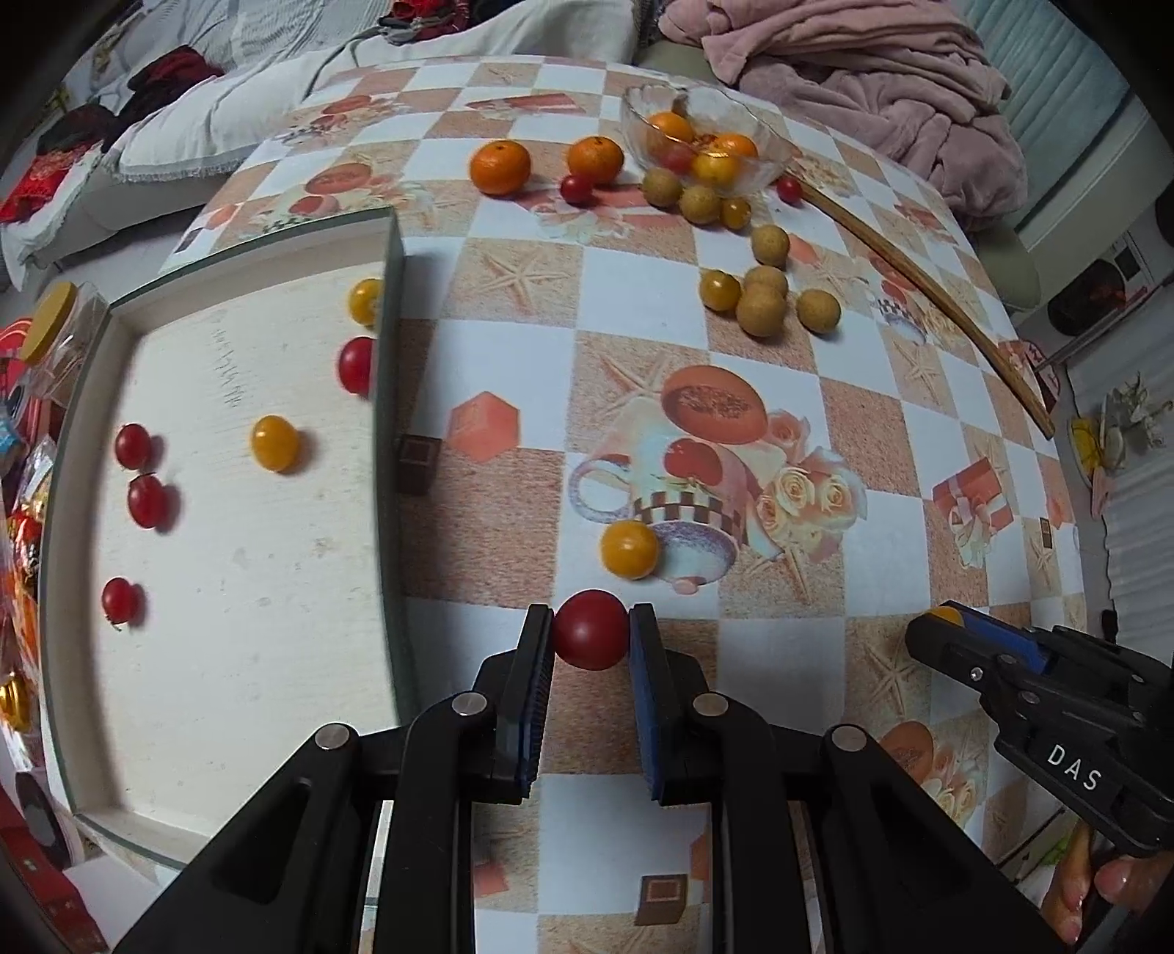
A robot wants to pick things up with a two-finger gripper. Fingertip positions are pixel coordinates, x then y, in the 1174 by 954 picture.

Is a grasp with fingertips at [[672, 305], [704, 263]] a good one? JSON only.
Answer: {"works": false, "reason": "slips"}

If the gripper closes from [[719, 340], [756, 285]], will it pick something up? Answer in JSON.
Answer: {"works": true}

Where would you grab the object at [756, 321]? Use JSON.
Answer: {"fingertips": [[674, 282], [794, 338]]}

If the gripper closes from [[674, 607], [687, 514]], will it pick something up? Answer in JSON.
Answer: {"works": false, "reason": "misses"}

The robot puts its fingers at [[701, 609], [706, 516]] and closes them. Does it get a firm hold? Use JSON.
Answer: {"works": false, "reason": "misses"}

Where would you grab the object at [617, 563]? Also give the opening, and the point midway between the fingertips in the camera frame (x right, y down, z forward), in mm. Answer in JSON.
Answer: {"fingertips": [[587, 509], [664, 597]], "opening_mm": 44, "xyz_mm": [13, 20, 169]}

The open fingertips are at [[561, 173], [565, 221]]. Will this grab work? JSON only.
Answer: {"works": false, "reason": "blocked"}

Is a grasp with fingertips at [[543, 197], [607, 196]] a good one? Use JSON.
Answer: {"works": true}

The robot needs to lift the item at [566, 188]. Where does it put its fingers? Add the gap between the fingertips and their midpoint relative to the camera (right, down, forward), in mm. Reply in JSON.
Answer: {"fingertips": [[547, 193], [603, 197]], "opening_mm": 34, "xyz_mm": [-10, -186, 230]}

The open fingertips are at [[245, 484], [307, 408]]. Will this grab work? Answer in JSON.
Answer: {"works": true}

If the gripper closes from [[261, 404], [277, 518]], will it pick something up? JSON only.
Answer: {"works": true}

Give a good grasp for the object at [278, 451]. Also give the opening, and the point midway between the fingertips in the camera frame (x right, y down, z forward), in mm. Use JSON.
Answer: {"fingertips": [[249, 490], [313, 412]], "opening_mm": 43, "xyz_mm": [-129, -21, 155]}

